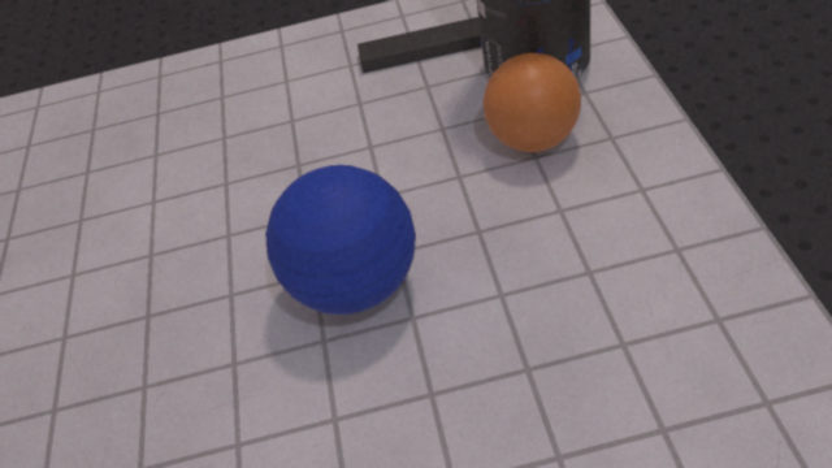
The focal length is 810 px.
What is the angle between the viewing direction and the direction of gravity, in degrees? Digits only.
44

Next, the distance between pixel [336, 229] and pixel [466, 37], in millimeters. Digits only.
184

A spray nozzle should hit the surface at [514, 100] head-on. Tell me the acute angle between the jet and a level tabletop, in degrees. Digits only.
40

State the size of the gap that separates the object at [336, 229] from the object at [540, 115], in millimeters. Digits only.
61

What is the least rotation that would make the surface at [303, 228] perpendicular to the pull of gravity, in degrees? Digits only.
36

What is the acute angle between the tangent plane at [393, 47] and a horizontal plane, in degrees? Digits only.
1

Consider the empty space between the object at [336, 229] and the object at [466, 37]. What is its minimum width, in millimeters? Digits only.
119

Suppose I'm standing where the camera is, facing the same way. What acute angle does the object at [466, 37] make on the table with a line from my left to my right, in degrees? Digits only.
9

